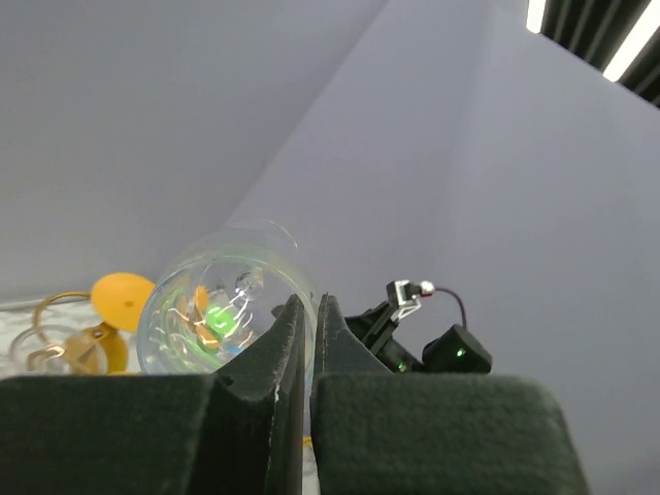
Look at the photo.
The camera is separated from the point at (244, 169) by 0.914 m.
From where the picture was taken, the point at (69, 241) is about 0.707 m away.
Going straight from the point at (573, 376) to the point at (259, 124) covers 0.768 m.
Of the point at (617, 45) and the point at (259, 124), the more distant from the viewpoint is the point at (617, 45).
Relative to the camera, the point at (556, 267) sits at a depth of 0.716 m.
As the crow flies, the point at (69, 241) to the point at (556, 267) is 0.865 m.
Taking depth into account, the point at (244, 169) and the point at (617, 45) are 1.171 m apart.
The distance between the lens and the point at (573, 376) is 0.715 m.
